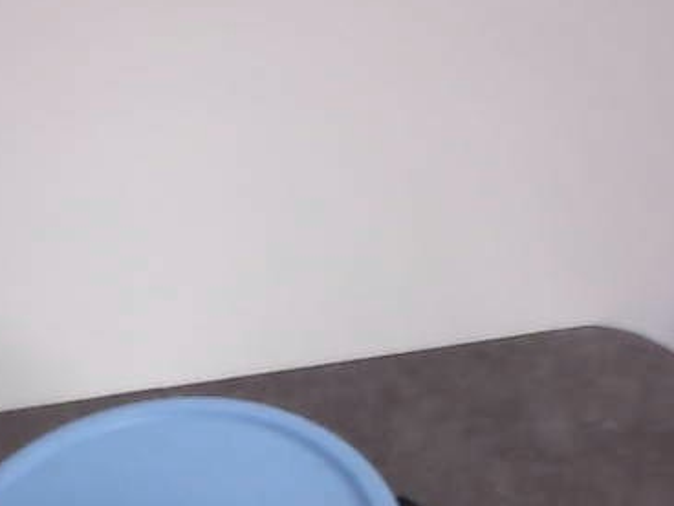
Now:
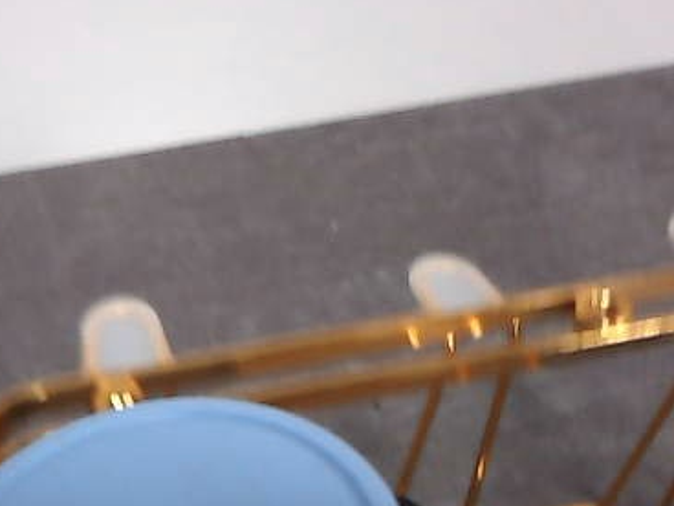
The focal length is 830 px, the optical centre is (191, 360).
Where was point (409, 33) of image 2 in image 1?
[288, 322]
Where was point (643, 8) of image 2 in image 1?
[466, 306]
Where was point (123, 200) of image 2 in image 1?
hidden
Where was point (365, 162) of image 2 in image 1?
hidden
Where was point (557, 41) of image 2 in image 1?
[402, 328]
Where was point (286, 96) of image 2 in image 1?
[195, 364]
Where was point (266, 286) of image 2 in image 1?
out of view
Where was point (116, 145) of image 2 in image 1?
[59, 399]
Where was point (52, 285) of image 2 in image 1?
out of view
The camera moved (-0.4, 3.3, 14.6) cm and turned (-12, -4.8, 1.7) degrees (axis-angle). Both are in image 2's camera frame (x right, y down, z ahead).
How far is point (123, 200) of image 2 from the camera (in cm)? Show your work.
Same point in image 1: hidden, so can't triangulate
Estimated depth ≈ 58.7 cm
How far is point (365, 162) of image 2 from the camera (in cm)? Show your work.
Same point in image 1: hidden, so can't triangulate
Estimated depth ≈ 62.1 cm
